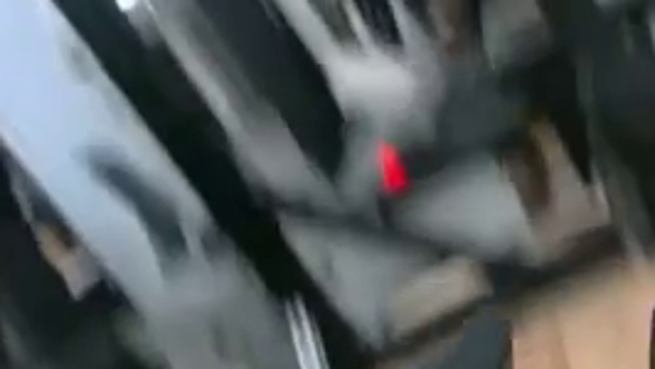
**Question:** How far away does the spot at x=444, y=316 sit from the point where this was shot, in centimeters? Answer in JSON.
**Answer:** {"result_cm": 79.8}

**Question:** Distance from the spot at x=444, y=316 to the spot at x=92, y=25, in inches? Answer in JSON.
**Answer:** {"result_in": 16.3}

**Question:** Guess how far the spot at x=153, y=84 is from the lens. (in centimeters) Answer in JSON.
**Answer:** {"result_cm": 74.1}

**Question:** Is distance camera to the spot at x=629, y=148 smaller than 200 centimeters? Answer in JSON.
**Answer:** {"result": true}

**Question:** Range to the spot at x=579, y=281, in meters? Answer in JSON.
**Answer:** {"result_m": 0.728}

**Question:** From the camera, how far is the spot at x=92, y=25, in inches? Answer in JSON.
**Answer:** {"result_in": 28.7}

